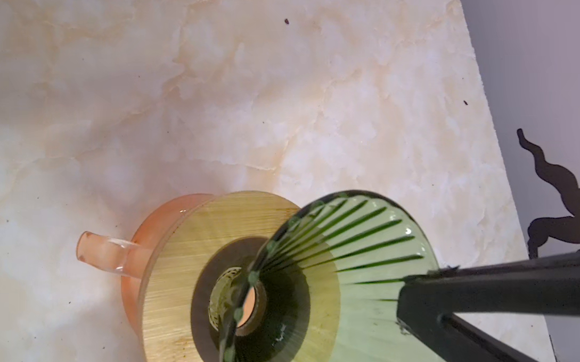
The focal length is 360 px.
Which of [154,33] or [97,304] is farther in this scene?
[154,33]

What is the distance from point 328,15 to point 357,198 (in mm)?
259

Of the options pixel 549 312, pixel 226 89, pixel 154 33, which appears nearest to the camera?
pixel 549 312

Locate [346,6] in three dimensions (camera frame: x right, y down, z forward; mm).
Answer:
(49, -152, 356)

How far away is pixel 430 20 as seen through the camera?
1.398ft

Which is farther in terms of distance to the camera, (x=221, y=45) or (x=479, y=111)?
(x=479, y=111)

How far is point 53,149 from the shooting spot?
199 millimetres

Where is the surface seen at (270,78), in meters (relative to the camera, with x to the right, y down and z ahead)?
(-0.018, -0.077, 0.297)

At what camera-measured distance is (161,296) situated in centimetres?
13.2

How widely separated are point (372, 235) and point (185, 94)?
0.174m

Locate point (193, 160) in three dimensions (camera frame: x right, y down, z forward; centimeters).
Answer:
(-7.1, -1.4, 25.0)

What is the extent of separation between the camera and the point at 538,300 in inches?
4.65

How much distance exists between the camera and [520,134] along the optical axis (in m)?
0.533

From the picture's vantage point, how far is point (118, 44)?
229 millimetres

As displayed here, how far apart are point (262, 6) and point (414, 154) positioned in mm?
202

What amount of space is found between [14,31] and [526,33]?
0.543 meters

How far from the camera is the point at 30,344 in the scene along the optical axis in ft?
0.587

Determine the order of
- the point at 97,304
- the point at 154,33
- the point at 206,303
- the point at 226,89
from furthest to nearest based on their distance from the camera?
the point at 226,89, the point at 154,33, the point at 97,304, the point at 206,303

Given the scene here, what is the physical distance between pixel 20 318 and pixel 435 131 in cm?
40.0

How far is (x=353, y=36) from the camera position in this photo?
14.00 inches

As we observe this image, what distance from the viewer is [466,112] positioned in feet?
1.464

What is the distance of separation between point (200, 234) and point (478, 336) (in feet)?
0.353

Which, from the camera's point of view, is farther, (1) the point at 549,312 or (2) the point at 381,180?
(2) the point at 381,180
